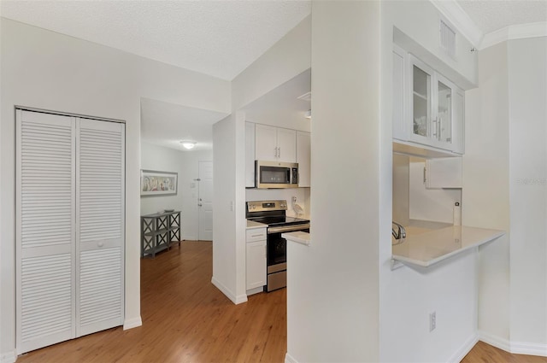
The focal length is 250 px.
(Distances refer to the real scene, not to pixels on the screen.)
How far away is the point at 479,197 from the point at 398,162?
1089mm

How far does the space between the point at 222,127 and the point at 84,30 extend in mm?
1658

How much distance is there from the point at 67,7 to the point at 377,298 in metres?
2.95

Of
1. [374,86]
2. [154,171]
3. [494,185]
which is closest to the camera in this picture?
[374,86]

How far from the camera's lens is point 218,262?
349 cm

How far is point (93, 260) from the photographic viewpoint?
2385 millimetres

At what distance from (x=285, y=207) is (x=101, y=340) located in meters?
2.77

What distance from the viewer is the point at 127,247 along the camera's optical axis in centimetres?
252

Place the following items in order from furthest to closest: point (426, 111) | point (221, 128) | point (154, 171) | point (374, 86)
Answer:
point (154, 171)
point (221, 128)
point (426, 111)
point (374, 86)

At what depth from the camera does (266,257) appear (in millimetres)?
3295

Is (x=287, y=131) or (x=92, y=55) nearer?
(x=92, y=55)

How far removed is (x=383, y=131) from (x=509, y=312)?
83.9 inches

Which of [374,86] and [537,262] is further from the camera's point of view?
[537,262]

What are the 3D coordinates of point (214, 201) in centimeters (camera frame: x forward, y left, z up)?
(357, 84, -29)

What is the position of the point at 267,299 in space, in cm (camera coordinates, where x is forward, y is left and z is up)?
(314, 8, -149)

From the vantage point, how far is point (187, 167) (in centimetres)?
655

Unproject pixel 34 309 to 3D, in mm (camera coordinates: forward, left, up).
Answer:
(2137, 2050, -1100)

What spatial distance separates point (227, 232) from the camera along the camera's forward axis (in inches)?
127

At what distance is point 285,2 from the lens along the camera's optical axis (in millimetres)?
1831

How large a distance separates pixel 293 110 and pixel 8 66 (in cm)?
272

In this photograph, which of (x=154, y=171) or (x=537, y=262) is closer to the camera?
(x=537, y=262)

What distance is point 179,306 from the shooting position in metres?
2.94

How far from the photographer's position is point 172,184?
20.6ft
